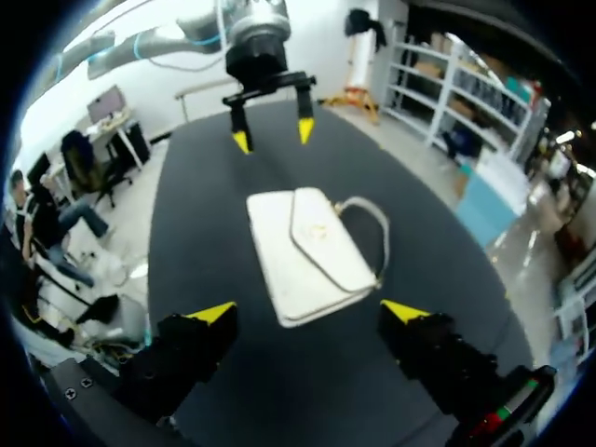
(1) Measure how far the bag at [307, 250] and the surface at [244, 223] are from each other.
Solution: Approximately 16.0 cm.
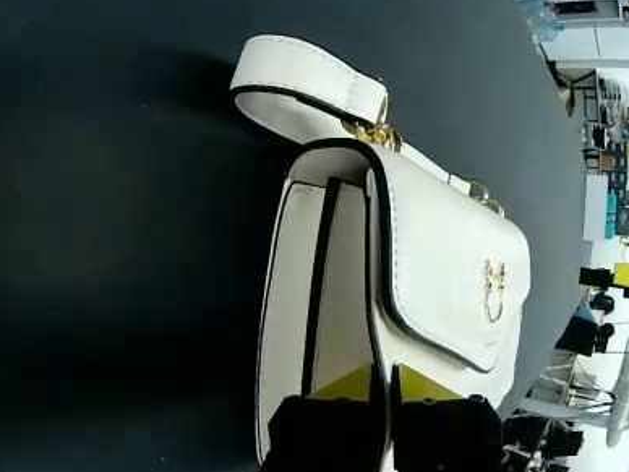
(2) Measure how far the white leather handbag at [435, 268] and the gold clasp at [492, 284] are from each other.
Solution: Approximately 5.8 cm.
